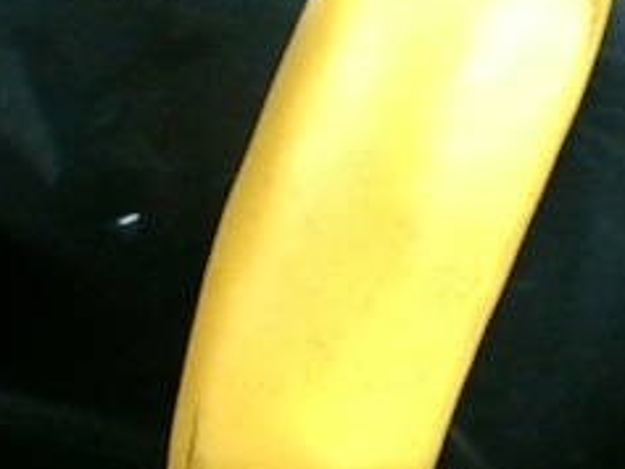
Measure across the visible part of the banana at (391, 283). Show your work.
Real span: about 3.6 cm
Edge pixels: (217, 233), (490, 312)
Apparent span = sqrt((490 - 217)^2 + (312 - 233)^2) = 284 px
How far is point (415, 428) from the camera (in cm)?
13.0
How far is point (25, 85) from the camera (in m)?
0.198
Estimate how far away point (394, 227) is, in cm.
12.1
